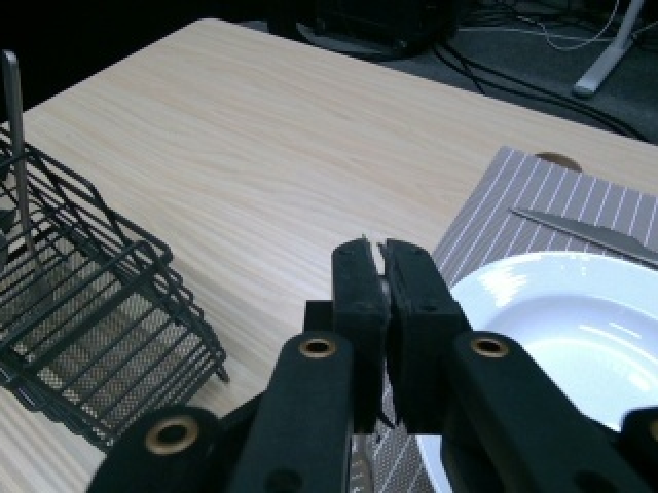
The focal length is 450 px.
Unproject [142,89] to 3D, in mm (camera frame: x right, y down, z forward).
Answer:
(-226, -191, 545)

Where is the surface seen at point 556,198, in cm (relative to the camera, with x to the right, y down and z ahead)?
(19.9, -4.2, 38.6)

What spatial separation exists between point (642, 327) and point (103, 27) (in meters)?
1.342

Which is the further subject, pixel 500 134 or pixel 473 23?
pixel 473 23

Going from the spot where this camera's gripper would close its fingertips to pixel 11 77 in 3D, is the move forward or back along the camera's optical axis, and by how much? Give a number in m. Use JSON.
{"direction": "forward", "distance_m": 0.090}

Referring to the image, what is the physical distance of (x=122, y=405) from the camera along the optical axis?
287mm

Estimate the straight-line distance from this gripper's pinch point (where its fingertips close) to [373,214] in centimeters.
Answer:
27.9

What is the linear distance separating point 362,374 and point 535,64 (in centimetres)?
199.0

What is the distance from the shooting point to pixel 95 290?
1.141 ft

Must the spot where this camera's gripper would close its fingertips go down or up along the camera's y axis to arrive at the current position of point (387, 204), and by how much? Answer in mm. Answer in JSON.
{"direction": "up", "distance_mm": 46}

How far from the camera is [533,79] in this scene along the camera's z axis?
167.5 centimetres

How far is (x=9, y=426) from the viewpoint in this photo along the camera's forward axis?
28.6 centimetres

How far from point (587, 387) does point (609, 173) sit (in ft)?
0.740

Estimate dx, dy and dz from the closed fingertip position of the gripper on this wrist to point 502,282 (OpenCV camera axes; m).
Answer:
(0.104, 0.015, 0.180)

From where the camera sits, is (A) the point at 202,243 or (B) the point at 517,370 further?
(A) the point at 202,243

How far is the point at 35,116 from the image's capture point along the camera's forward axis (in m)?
0.519

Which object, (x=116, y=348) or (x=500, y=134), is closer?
(x=116, y=348)

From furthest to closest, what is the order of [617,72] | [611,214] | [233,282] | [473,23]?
[473,23], [617,72], [611,214], [233,282]

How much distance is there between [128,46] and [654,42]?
2.011 metres

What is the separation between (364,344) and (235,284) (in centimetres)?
27.8

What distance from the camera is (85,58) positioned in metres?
1.151

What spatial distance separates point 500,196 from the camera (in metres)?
0.391

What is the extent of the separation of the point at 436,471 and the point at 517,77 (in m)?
1.783

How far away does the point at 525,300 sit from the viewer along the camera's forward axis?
0.289m

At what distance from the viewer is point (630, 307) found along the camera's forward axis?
0.932 feet

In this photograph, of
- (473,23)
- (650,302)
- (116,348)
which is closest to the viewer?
(650,302)

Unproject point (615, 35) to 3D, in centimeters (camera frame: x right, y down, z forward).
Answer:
(121.7, -89.3, 186.0)
